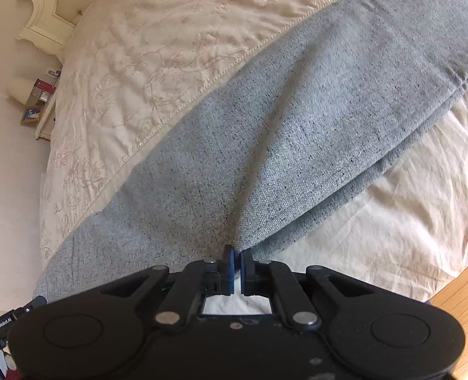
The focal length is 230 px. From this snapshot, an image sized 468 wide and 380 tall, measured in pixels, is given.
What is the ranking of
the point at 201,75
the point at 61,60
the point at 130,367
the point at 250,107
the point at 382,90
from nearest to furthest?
the point at 130,367
the point at 382,90
the point at 250,107
the point at 201,75
the point at 61,60

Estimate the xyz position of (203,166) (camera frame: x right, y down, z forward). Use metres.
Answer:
(-0.026, -0.020, 0.201)

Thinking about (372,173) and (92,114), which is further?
(92,114)

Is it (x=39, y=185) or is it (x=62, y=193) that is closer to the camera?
(x=62, y=193)

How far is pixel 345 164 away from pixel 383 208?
0.172 feet

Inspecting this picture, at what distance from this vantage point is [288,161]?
0.154 meters

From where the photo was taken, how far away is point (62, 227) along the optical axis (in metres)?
0.440

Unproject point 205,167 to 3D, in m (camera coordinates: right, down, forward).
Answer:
(-0.024, -0.020, 0.201)

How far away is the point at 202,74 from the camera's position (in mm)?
287

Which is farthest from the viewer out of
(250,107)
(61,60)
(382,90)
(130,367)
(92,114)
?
(61,60)

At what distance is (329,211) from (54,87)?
1.903 metres

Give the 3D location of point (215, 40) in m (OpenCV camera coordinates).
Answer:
(-0.027, -0.218, 0.292)

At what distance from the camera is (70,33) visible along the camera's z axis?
3.650ft

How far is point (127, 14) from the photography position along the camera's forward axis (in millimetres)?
587

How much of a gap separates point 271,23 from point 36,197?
1662 millimetres

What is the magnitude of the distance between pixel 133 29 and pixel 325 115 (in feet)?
2.067

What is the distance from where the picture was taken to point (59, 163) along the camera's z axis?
0.525 m

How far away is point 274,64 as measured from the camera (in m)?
0.186

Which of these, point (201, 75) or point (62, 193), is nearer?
point (201, 75)

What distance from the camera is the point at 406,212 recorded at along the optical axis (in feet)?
0.473

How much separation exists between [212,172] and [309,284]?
134mm

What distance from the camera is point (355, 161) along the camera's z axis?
0.143m

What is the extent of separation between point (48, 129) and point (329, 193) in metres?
1.988
